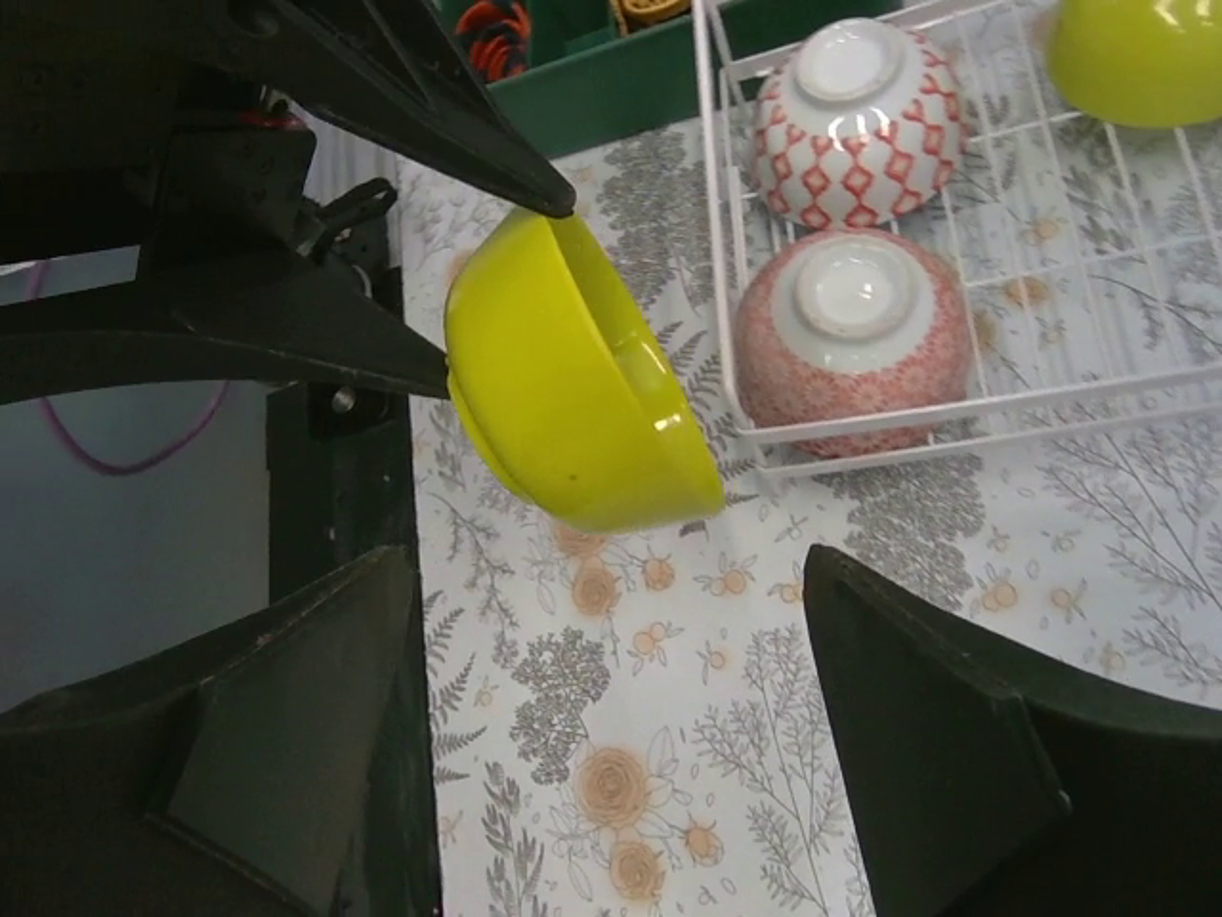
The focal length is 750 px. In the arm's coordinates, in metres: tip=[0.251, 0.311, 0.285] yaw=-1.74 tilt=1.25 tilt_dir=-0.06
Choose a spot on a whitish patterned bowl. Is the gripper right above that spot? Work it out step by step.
Whitish patterned bowl: at (860, 115)
Going straight down, the gripper lands at: (781, 678)
Offset right in the image ~ 0.070 m
Offset up in the image ~ 0.252 m
Image right, in the arm's axes = (cos(yaw), sin(yaw)) = (cos(-1.74), sin(-1.74)) = (-0.168, -0.986)
Image up, in the arm's axes = (-sin(yaw), cos(yaw)) = (0.986, -0.168)
Move = offset right * image right + offset up * image up = 0.070 * (-0.168, -0.986) + 0.252 * (0.986, -0.168) = (0.237, -0.111) m
Target = tip + move = (0.251, 0.311) + (0.237, -0.111) = (0.488, 0.200) m
Distance to move = sqrt(0.237**2 + (-0.111)**2) = 0.262 m
Lined up (within 0.02 m)? 0.262 >= 0.02, so no
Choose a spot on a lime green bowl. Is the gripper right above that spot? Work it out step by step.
Lime green bowl: at (1131, 62)
Going straight down, the gripper lands at: (781, 678)
Offset right in the image ~ 0.187 m
Offset up in the image ~ 0.253 m
Image right, in the arm's axes = (cos(yaw), sin(yaw)) = (cos(-1.74), sin(-1.74)) = (-0.168, -0.986)
Image up, in the arm's axes = (-sin(yaw), cos(yaw)) = (0.986, -0.168)
Move = offset right * image right + offset up * image up = 0.187 * (-0.168, -0.986) + 0.253 * (0.986, -0.168) = (0.218, -0.227) m
Target = tip + move = (0.251, 0.311) + (0.218, -0.227) = (0.469, 0.084) m
Distance to move = sqrt(0.218**2 + (-0.227)**2) = 0.315 m
Lined up (within 0.02 m)? 0.315 >= 0.02, so no
